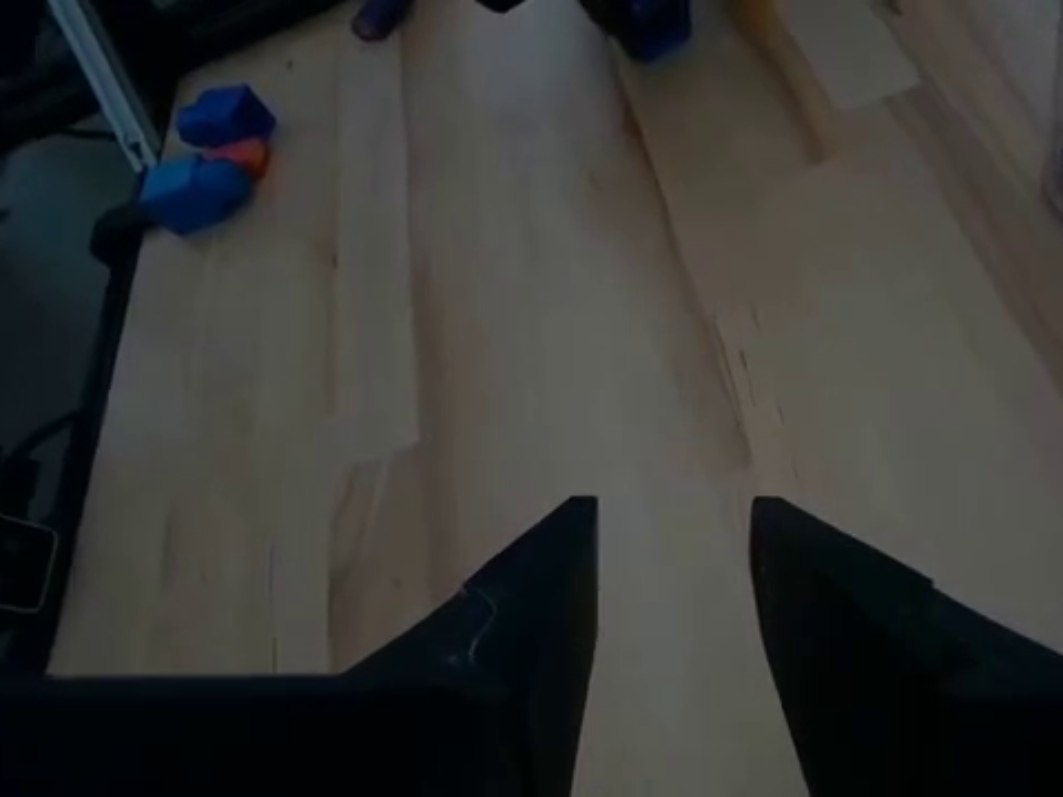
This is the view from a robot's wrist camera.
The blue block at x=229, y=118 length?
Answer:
0.057 meters
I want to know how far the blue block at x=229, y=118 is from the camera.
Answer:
0.466 meters
